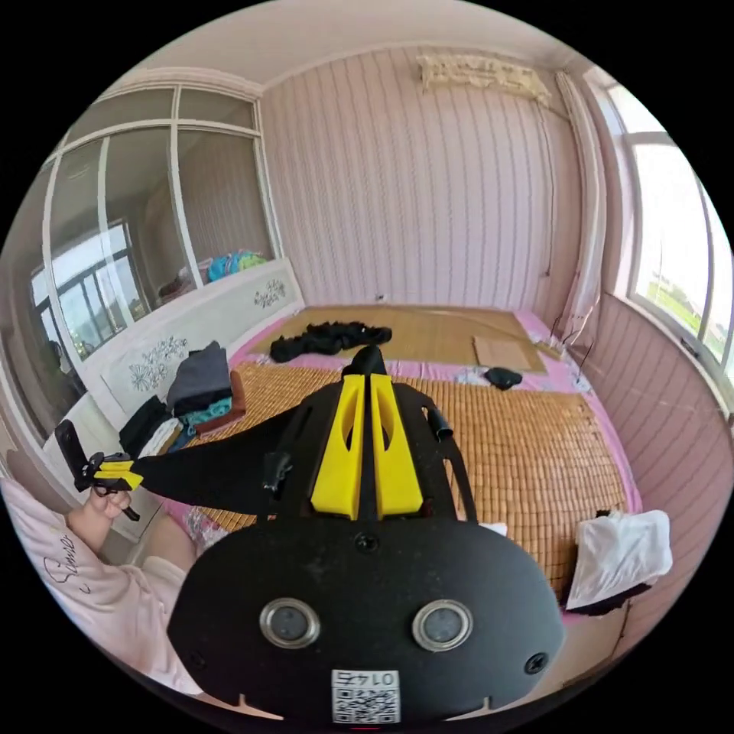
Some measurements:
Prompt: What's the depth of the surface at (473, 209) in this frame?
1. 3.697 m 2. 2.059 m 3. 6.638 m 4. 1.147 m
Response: 4

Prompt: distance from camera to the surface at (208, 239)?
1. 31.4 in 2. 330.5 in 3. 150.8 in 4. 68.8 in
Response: 4

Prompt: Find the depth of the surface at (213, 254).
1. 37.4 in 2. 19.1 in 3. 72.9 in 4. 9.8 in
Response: 3

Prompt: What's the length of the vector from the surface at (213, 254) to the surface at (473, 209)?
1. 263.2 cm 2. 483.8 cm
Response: 1

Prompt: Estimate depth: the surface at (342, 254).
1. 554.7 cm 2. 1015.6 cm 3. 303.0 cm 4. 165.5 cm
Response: 4

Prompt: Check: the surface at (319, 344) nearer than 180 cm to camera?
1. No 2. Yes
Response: 2

